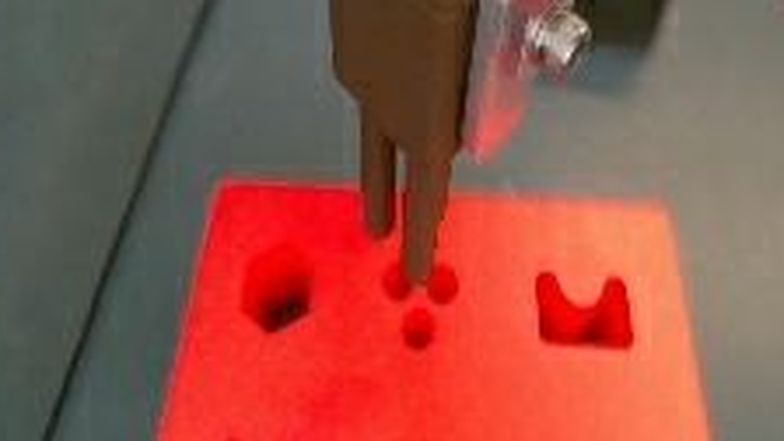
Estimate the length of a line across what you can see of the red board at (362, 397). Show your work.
Actual span ≈ 22.9 cm
Edges: (169, 397), (701, 397)
Apparent span = 701 − 169 = 532 px
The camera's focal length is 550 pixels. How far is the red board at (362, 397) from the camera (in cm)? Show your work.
Depth = focal length × actual span / apparent span = 550 × 22.9 / 532 = 23.7 cm
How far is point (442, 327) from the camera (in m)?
0.25
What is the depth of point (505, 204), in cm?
27.5
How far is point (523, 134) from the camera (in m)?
0.36
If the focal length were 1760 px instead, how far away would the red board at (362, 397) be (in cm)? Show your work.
Depth = focal length × actual span / apparent span = 1760 × 22.9 / 532 = 75.8 cm
